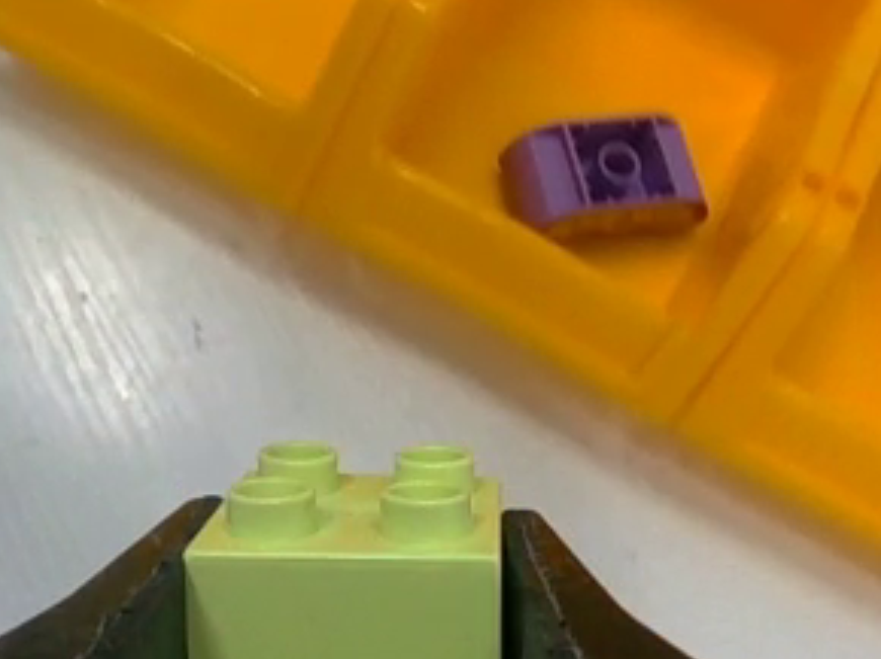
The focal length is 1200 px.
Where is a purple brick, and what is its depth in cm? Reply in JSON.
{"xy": [590, 177], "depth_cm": 37.1}
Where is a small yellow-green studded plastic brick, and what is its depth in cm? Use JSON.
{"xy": [338, 590], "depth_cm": 11.8}
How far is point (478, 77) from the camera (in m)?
0.393
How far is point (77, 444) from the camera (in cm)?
32.8
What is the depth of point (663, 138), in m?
0.373
